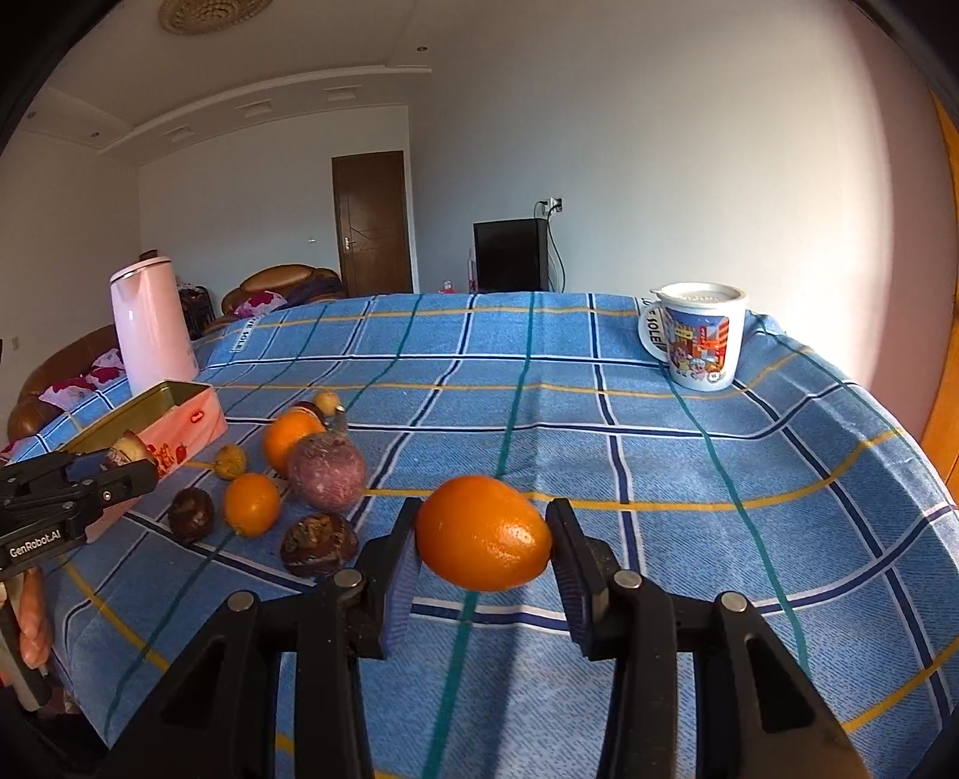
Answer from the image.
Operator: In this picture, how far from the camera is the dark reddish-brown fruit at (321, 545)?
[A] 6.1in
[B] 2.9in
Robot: A
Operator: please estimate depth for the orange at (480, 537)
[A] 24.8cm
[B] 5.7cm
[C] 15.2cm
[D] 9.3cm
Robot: D
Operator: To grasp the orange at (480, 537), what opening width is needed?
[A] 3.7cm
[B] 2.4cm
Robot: A
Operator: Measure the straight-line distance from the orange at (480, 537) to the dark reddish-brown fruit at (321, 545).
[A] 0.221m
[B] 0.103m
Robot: B
